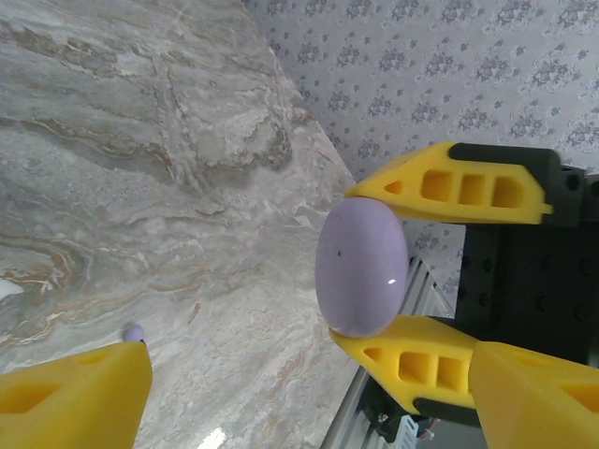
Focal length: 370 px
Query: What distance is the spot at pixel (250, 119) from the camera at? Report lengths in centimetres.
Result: 55.2 centimetres
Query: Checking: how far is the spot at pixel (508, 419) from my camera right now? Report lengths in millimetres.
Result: 75 millimetres
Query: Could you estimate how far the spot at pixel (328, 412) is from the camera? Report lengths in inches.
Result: 16.4 inches
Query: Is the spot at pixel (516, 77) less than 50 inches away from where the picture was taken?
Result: Yes
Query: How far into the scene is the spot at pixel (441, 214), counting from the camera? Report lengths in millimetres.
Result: 127 millimetres
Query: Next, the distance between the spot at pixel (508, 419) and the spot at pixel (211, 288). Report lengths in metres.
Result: 0.328 metres
